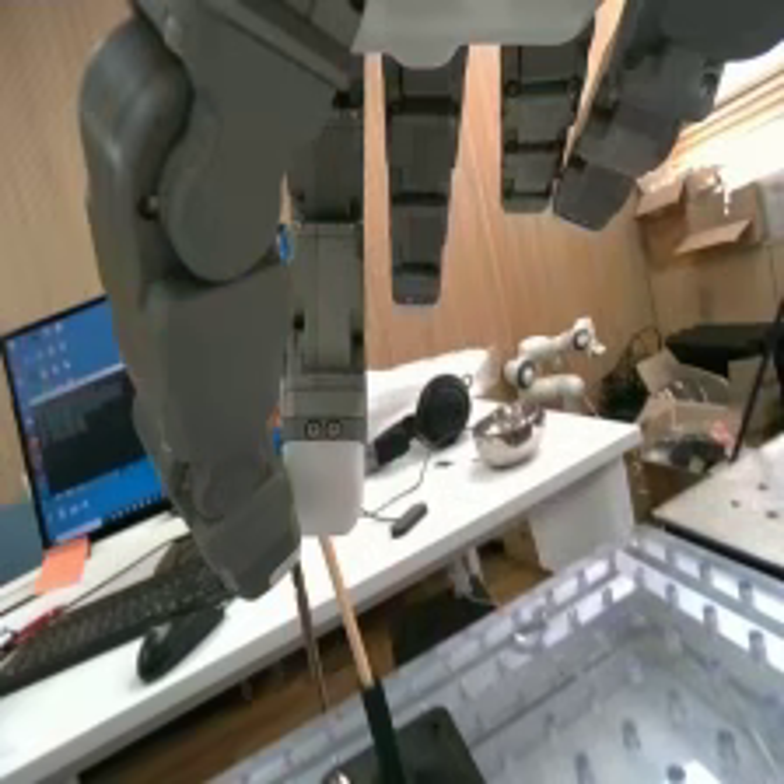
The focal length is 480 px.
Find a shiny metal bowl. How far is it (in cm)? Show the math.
Location: (509, 435)
Edge pixels: (474, 435), (540, 435)
Apparent span = 540 − 474 = 66 px
Actual span ≈ 9.8 cm
Distance from the camera = focal length × actual span ÷ apparent span = 480 × 9.8 ÷ 66 = 71.3 cm
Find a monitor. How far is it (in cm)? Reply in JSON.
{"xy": [92, 470], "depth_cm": 86.4}
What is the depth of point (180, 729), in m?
1.792
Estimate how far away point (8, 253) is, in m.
2.231
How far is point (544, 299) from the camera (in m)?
2.844
